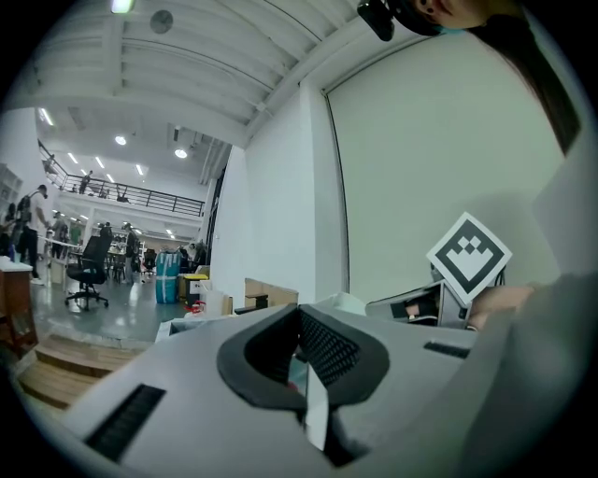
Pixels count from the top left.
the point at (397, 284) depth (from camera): 479 mm
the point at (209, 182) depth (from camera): 5988 mm
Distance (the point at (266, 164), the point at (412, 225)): 1119 mm
